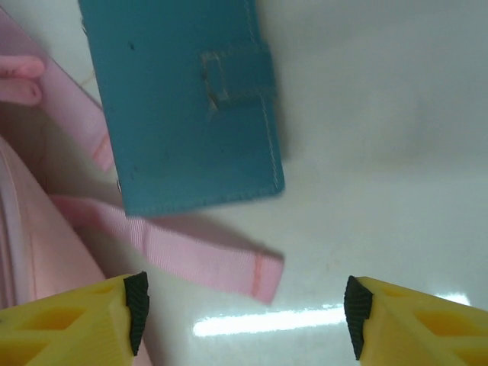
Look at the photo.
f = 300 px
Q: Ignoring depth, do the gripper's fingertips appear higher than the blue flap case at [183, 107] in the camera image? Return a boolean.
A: False
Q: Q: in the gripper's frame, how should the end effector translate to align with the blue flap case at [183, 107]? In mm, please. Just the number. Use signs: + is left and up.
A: 28, 43
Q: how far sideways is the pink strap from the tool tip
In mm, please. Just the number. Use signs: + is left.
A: 30
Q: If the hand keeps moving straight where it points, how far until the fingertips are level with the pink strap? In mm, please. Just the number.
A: 57
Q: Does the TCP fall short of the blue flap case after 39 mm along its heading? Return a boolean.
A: True
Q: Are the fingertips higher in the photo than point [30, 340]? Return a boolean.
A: True
